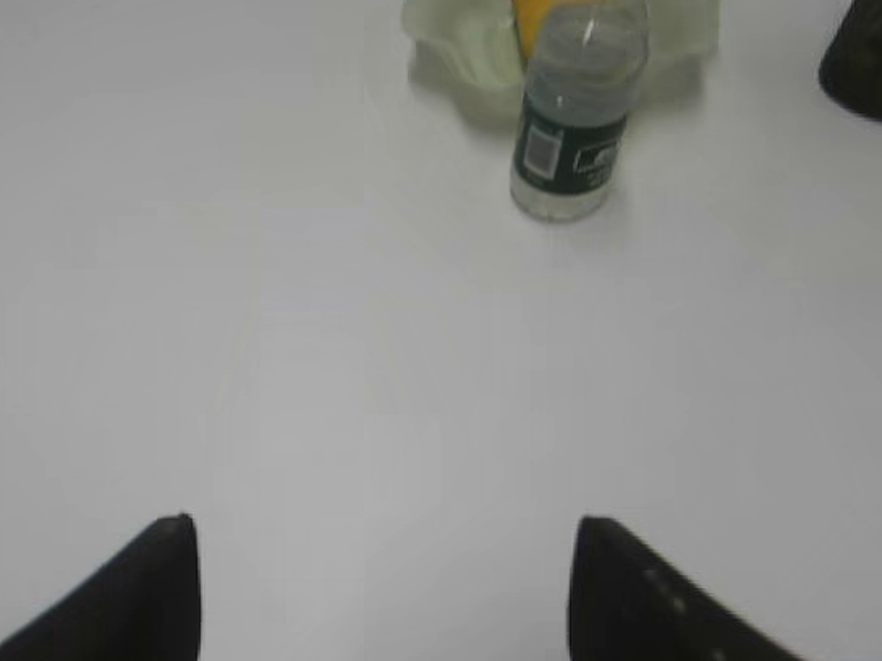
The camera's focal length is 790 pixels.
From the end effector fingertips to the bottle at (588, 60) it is 33.9 cm.
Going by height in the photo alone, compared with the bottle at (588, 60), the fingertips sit lower.
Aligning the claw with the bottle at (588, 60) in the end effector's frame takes 10.3 cm to the right and 7.2 cm up.
